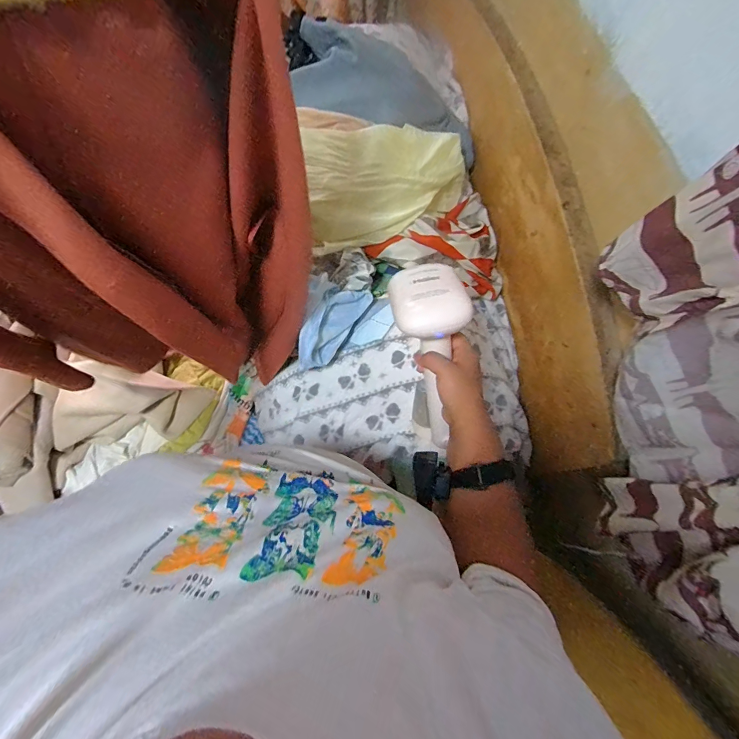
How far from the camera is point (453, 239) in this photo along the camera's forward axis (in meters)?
0.779

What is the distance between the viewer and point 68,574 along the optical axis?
22.7 cm

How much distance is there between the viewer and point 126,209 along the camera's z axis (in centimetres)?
44.2

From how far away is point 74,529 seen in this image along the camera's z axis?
26.0cm

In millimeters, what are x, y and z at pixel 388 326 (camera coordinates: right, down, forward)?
(38, -85, 737)

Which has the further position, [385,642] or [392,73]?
[392,73]

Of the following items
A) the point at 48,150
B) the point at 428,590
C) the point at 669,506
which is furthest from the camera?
the point at 669,506

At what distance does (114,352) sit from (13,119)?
0.455 metres

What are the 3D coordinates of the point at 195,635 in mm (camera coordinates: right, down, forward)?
(-92, 141, 199)

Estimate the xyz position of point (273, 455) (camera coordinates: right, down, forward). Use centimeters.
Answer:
(-11.5, 10.3, 44.8)

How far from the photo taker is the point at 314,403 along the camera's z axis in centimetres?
75.4

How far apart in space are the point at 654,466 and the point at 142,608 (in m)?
0.657

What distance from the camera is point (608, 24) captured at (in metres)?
0.544

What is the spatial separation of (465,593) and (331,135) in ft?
2.538

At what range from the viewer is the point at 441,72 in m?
0.929

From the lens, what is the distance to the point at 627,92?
52.7cm

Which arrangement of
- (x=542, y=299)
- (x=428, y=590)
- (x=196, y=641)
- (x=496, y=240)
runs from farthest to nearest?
(x=496, y=240), (x=542, y=299), (x=428, y=590), (x=196, y=641)

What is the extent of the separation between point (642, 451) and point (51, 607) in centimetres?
70.0

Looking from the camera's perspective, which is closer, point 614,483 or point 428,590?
point 428,590

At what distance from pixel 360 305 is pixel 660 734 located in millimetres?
752

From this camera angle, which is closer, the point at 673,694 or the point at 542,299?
the point at 673,694

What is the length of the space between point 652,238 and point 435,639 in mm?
477

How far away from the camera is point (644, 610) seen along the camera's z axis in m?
0.530
